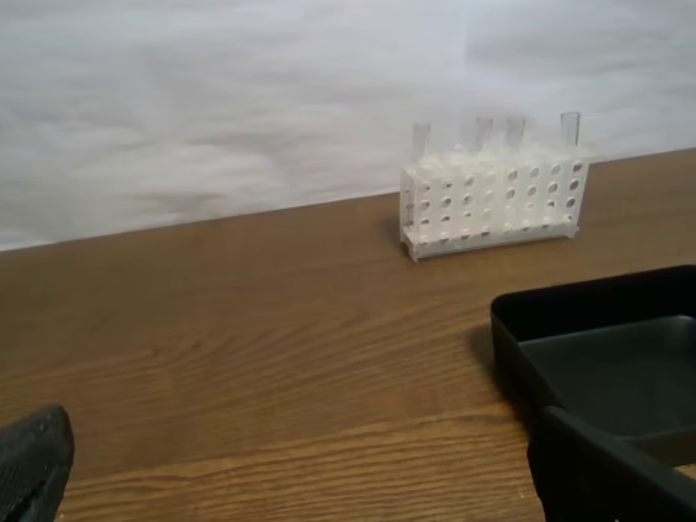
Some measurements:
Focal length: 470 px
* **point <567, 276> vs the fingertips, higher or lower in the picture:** higher
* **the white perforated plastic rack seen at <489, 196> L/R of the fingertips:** right
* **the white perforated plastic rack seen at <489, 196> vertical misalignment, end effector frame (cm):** down 7
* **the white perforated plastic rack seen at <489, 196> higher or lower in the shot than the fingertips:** higher
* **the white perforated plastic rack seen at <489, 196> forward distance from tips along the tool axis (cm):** 38
